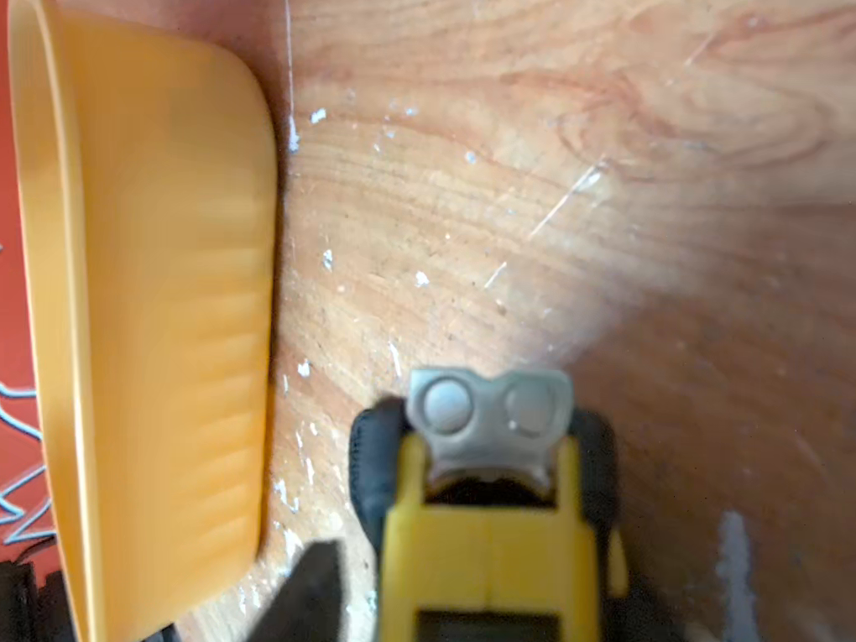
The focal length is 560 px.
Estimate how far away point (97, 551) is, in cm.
18.5
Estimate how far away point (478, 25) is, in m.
0.12
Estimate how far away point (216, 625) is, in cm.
32.7
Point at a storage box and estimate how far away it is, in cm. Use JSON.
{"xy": [158, 288], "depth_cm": 17.4}
